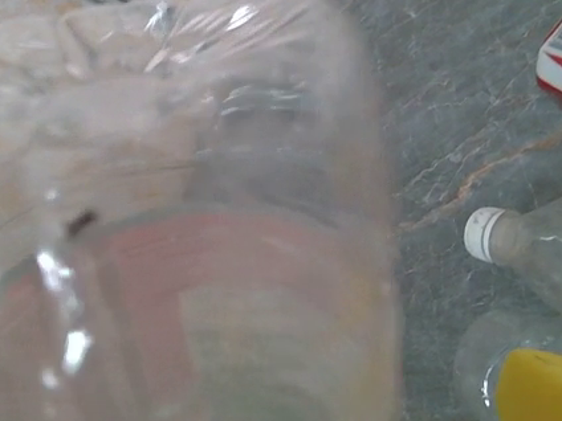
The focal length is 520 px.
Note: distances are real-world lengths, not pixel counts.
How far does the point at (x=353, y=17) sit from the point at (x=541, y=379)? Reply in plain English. Straight-line distance, the point at (x=541, y=379) to the point at (x=353, y=17): 20.3 inches.
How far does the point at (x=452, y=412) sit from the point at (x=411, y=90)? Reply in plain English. Straight-line distance, the point at (x=411, y=90) to the point at (x=452, y=412): 10.0 inches.
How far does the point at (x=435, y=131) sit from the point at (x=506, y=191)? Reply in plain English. Straight-line distance, the point at (x=506, y=191) to the point at (x=435, y=131): 3.3 inches.
